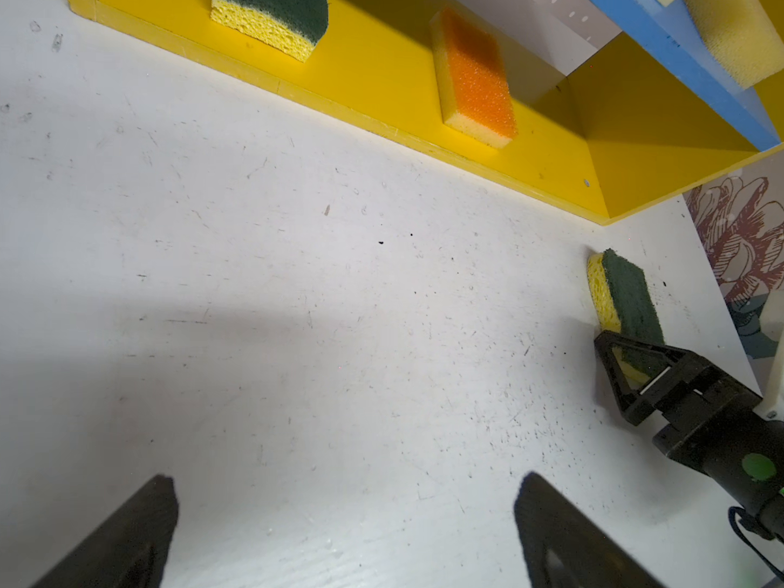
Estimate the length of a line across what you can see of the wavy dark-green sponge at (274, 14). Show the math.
Physical size ≈ 7.3 cm
Edge pixels: (210, 14), (328, 14)
Size in the image = 328 - 210 = 118 px
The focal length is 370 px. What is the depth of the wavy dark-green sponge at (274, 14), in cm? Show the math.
Distance from the camera = focal length · physical size / size in the image = 370 · 7.3 / 118 = 22.9 cm
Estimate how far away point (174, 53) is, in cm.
21.4
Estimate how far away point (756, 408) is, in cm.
25.3
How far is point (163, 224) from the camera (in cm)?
18.1
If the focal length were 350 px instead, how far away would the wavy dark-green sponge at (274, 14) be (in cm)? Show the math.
Distance from the camera = focal length · physical size / size in the image = 350 · 7.3 / 118 = 21.7 cm
